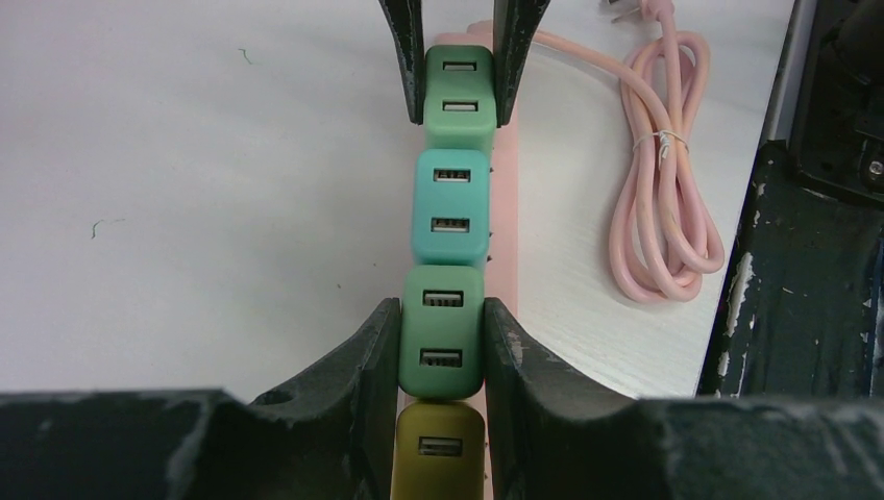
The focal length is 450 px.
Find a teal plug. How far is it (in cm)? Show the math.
Location: (452, 172)
Endpoints: (450, 149), (450, 265)
Apparent size = 265 - 149 = 116 px
Actual size ≈ 4.0 cm
Depth = focal length · actual size / apparent size = 450 · 4.0 / 116 = 15.5 cm
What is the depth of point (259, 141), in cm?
25.8
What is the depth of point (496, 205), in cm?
23.6
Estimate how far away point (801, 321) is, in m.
0.213
